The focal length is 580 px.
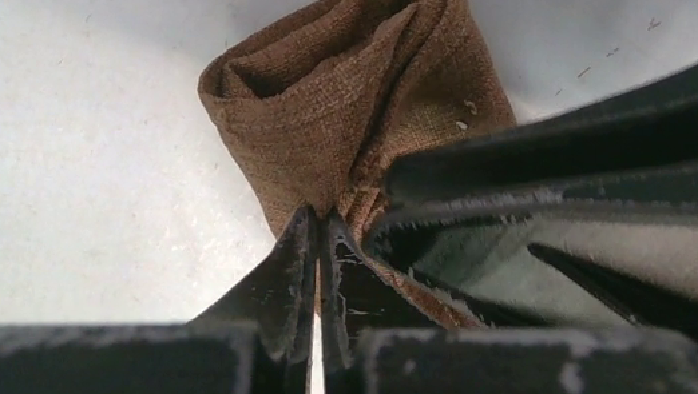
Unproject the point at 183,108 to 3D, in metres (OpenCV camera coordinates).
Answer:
(-0.050, -0.027, 0.172)

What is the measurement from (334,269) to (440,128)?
2.78 inches

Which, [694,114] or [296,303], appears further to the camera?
[694,114]

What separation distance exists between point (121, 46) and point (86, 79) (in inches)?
0.58

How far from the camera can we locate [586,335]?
0.116ft

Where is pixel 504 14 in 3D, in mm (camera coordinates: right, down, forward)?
(48, -57, 176)

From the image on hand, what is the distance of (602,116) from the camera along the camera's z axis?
12.4 centimetres

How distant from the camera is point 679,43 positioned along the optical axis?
19.2 cm

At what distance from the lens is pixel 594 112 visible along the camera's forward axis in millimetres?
127

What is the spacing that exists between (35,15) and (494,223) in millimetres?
133

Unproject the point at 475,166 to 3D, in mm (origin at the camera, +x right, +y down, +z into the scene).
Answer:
(29, -7, 133)

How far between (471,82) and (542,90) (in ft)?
0.157

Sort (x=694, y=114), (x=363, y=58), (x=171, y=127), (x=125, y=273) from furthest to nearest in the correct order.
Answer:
(x=125, y=273) > (x=171, y=127) > (x=363, y=58) > (x=694, y=114)

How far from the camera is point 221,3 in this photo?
15.9 cm

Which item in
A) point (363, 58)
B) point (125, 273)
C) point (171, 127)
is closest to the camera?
point (363, 58)

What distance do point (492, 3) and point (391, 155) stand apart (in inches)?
2.51

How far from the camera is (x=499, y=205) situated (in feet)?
0.379

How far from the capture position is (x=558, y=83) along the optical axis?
191 mm

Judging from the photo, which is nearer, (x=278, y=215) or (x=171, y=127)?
(x=278, y=215)

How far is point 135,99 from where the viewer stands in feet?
0.551

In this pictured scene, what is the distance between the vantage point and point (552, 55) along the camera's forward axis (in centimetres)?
18.6

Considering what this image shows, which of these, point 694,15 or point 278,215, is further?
point 694,15
